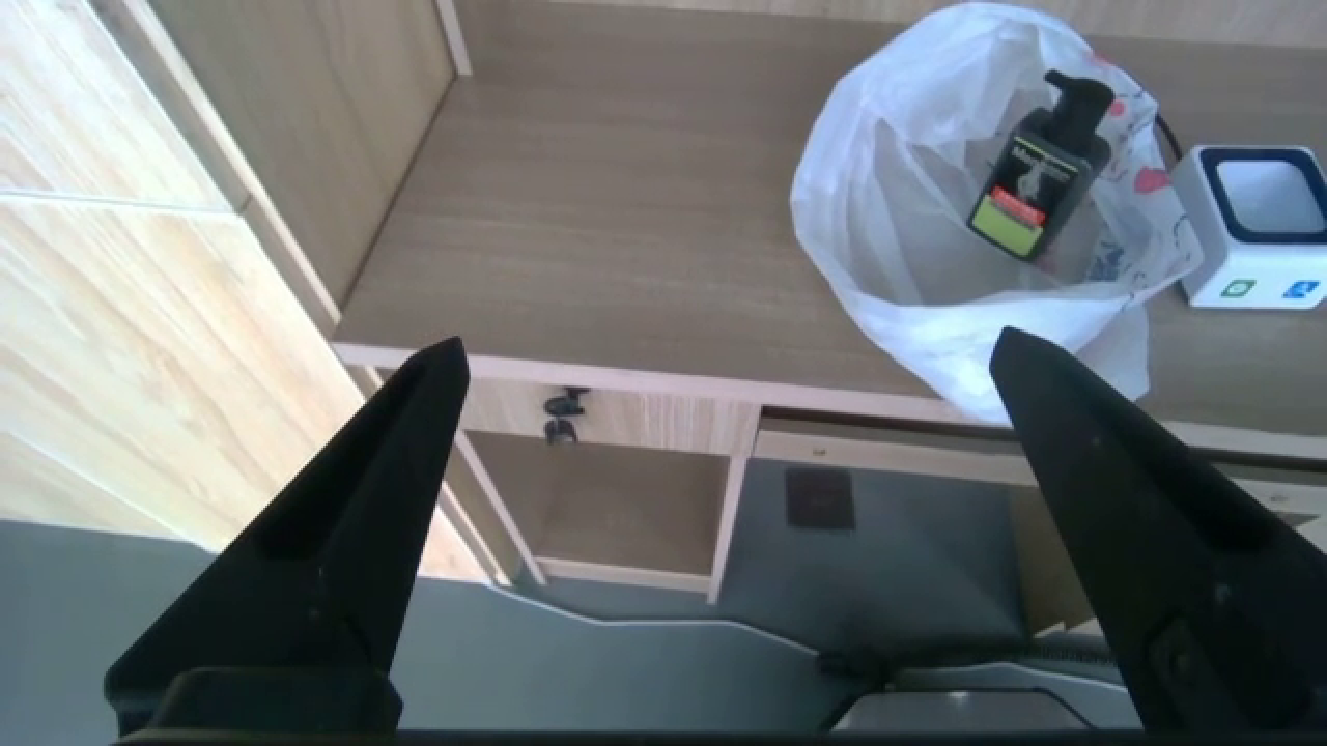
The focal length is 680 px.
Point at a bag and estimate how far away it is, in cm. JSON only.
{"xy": [913, 311], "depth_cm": 40.1}
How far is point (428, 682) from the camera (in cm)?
101.4
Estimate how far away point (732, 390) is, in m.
0.461
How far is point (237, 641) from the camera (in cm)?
7.2
